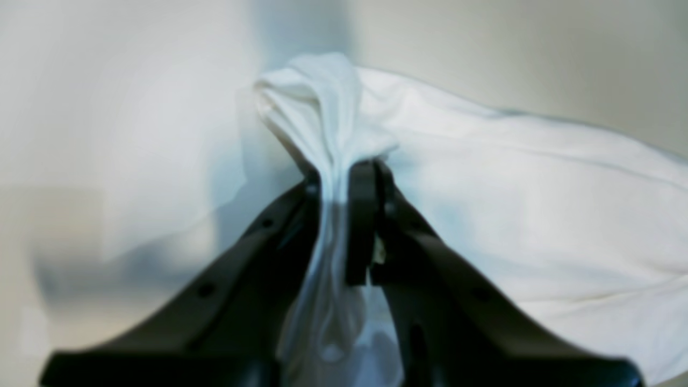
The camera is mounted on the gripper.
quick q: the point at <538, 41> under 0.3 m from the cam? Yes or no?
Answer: yes
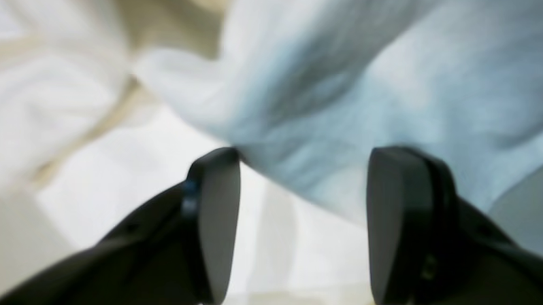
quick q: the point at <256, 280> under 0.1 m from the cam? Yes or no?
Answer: no
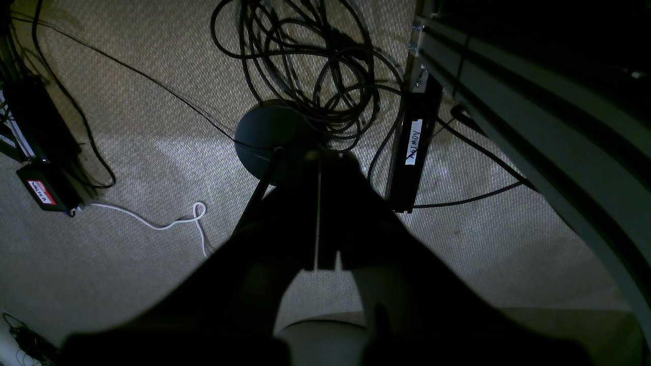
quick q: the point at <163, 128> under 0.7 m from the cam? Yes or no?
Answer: no
